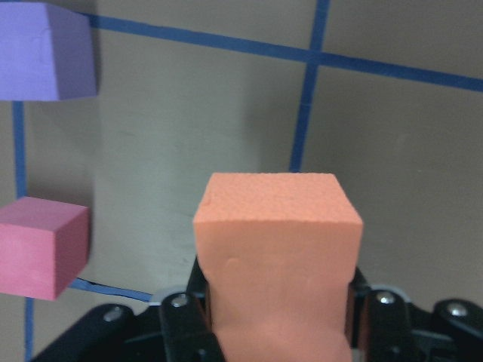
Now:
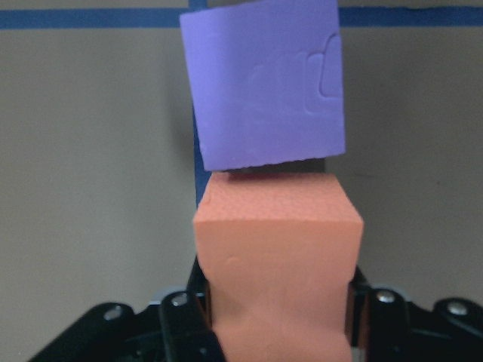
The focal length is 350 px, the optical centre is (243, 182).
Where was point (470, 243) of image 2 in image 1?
hidden
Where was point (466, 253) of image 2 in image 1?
hidden
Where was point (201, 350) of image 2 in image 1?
on the gripper
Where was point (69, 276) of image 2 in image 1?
out of view
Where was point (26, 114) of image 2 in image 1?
out of view
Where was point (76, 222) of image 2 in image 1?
out of view
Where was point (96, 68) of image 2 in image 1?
out of view
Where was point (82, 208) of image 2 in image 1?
out of view
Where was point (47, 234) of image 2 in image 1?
out of view
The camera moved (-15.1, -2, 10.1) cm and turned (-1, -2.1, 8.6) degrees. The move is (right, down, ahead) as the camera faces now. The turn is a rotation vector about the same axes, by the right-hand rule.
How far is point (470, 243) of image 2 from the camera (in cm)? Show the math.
In image 1: hidden, so can't triangulate
Estimated depth ~ 20.1 cm
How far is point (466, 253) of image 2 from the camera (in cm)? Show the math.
In image 1: hidden, so can't triangulate
Estimated depth ~ 20.2 cm
